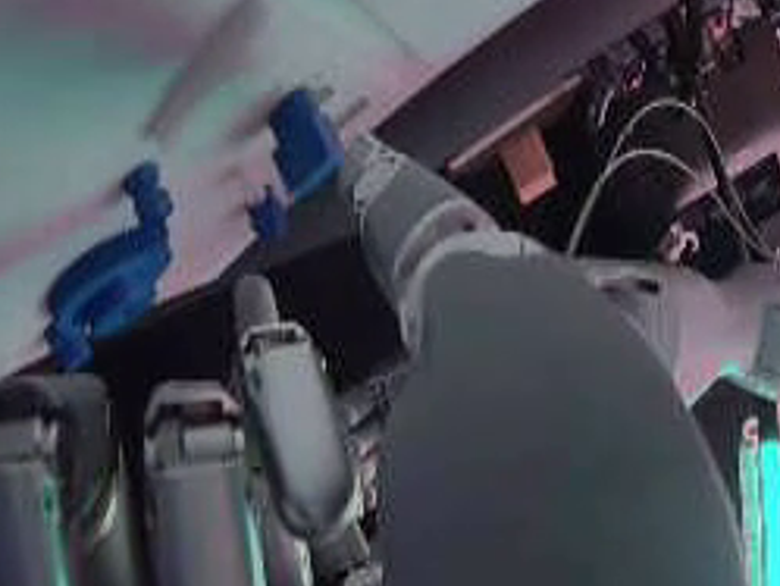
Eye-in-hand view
Q: What's the small blue block at (308, 151)'s width? Roughly is fine. Don't use digits.
A: two centimetres
Q: How far is the small blue block at (308, 151) from me, looking through this camera? Roughly is fine. Don't use digits.
A: thirteen centimetres
Q: Can you estimate how long the small blue block at (308, 151) is? Roughly is fine. Don't use digits.
A: three centimetres
